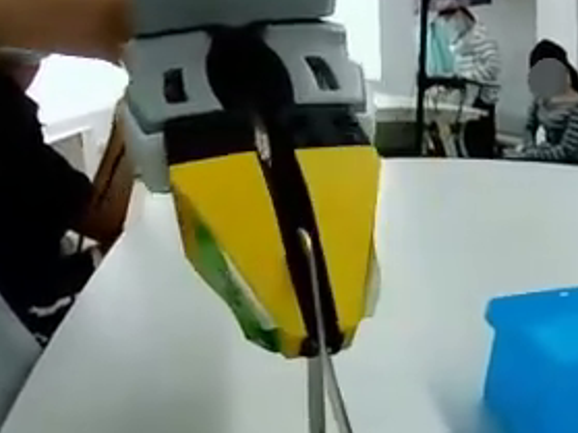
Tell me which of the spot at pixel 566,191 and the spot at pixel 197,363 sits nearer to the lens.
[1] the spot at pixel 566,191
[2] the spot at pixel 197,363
[2]
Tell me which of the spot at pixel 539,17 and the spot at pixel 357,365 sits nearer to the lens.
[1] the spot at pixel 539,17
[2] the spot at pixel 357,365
[2]
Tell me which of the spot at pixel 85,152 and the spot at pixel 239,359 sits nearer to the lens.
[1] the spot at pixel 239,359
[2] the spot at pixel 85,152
[1]
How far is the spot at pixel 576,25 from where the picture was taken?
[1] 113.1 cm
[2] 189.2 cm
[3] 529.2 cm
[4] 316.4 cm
[4]
